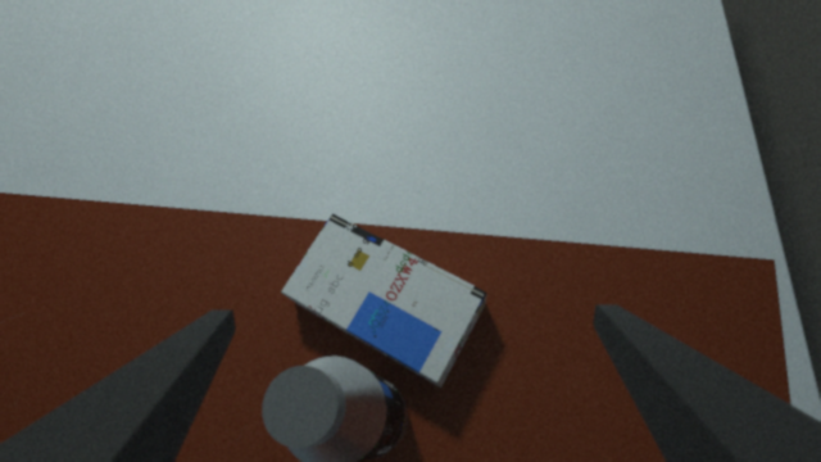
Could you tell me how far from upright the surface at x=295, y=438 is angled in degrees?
~90°

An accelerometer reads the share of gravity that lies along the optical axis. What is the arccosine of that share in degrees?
~22°

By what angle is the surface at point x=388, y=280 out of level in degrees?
~0°

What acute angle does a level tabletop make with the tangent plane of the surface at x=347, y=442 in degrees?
~68°

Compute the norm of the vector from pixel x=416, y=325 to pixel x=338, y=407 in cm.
~13 centimetres

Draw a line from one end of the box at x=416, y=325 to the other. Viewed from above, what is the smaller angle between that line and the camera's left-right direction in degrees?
~30°

